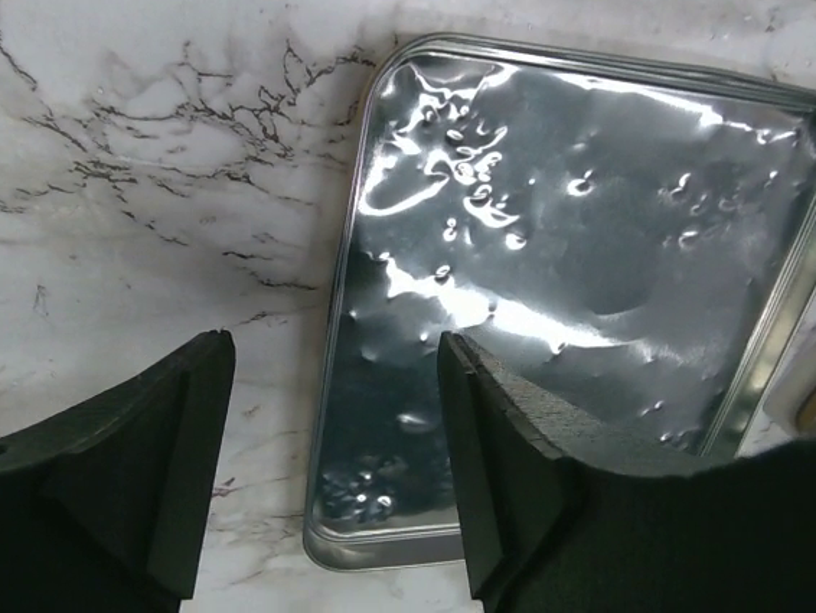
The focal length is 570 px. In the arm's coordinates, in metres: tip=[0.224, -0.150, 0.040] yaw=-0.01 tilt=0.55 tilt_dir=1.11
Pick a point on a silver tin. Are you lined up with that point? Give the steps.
Silver tin: pixel (571, 281)
Where the gripper would land: (314, 303)
Offset right in the image: about 0.089 m
Offset up in the image: about -0.001 m
Image right, in the arm's axes = (cos(yaw), sin(yaw)) = (cos(-0.01), sin(-0.01)) = (1.000, -0.010)
Image up, in the arm's axes = (-sin(yaw), cos(yaw)) = (0.010, 1.000)
Move = offset right * image right + offset up * image up = 0.089 * (1.000, -0.010) + (-0.001) * (0.010, 1.000) = (0.089, -0.002) m
Target = tip + move = (0.224, -0.150) + (0.089, -0.002) = (0.313, -0.152) m
Distance to move = sqrt(0.089^2 + (-0.002)^2) = 0.089 m
Lined up (within 0.02 m)? 0.089 >= 0.02, so no
